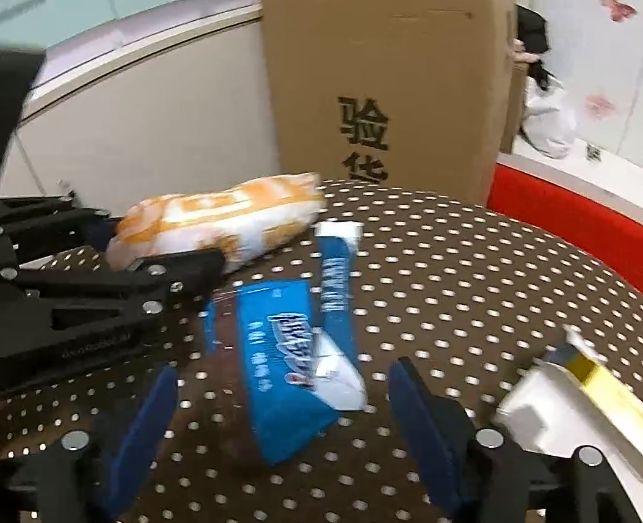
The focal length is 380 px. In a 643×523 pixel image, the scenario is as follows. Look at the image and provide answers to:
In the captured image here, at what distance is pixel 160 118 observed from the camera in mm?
570

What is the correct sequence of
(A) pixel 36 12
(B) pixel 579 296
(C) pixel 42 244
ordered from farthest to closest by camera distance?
(A) pixel 36 12, (B) pixel 579 296, (C) pixel 42 244

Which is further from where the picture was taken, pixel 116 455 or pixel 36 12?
pixel 36 12

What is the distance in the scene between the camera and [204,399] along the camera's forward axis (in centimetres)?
15.6

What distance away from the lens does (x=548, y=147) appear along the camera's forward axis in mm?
886

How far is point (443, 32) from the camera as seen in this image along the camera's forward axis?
474mm

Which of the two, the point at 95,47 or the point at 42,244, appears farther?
the point at 95,47

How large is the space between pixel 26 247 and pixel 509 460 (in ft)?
0.649

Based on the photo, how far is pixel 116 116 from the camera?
0.498 metres

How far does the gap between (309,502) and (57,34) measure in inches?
27.27

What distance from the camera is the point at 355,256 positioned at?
21.5 centimetres

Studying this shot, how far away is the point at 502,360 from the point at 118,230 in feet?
0.658

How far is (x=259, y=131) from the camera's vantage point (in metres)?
0.788

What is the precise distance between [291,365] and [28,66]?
0.138 m

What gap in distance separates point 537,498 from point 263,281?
16.5 cm

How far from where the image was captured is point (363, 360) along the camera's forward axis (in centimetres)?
16.9

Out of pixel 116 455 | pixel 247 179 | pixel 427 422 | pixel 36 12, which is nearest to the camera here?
pixel 116 455

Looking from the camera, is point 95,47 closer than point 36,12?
No

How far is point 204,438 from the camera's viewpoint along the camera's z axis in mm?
143

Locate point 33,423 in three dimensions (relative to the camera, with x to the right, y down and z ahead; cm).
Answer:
(-14.9, 8.6, 14.1)

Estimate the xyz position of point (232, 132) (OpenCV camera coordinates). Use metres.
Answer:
(-0.177, -0.266, 0.726)

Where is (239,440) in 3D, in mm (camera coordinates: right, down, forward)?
(-33, 75, 142)
